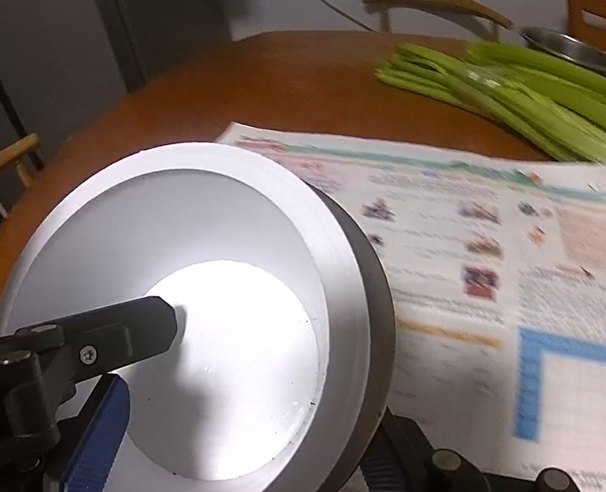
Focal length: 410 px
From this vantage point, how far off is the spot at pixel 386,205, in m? About 0.319 metres.
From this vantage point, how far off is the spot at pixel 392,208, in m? About 0.316 metres.
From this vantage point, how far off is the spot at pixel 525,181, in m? About 0.332 metres.
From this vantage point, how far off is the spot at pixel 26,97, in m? About 0.915 metres.
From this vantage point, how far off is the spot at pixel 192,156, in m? About 0.103 metres.
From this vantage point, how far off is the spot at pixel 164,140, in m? About 0.432 metres.
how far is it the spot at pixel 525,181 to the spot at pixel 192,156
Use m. They're about 0.331 metres apart.
